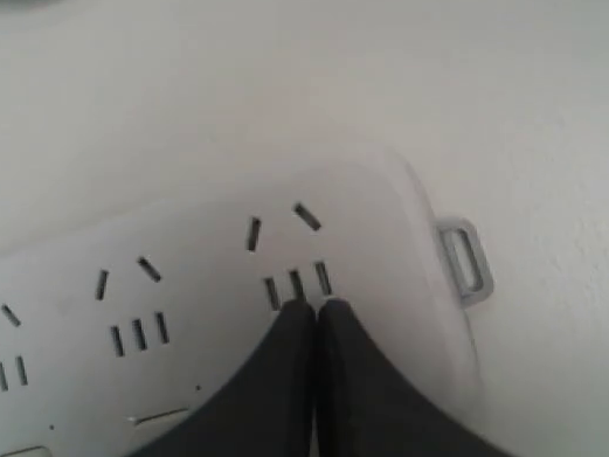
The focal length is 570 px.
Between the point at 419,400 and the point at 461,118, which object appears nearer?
the point at 419,400

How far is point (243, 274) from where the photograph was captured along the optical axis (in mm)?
135

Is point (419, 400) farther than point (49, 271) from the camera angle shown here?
No

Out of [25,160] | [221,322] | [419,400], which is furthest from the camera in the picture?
[25,160]

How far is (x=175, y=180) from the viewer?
6.25 inches

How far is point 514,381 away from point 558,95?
68mm

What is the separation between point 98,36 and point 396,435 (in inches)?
5.58

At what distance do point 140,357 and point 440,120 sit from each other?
93 mm

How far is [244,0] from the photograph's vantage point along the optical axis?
153 mm

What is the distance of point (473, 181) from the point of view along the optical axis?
0.458 feet

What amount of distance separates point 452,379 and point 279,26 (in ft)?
0.320

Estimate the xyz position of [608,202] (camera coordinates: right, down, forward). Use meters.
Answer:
(0.070, -0.006, 0.133)

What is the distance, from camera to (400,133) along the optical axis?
0.144 m

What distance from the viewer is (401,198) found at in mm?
129

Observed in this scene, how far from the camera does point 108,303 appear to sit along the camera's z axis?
0.143 m

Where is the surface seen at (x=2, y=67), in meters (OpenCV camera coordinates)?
(-0.090, -0.048, 0.172)

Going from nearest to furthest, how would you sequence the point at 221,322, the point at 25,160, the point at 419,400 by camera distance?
the point at 419,400, the point at 221,322, the point at 25,160

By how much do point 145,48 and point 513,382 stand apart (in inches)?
5.11

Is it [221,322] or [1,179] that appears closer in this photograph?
[221,322]

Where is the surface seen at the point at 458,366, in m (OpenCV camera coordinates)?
(0.034, 0.030, 0.127)

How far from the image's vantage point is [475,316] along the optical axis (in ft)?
0.458

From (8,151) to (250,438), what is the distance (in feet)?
0.461

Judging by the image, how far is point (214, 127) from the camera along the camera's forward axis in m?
0.156
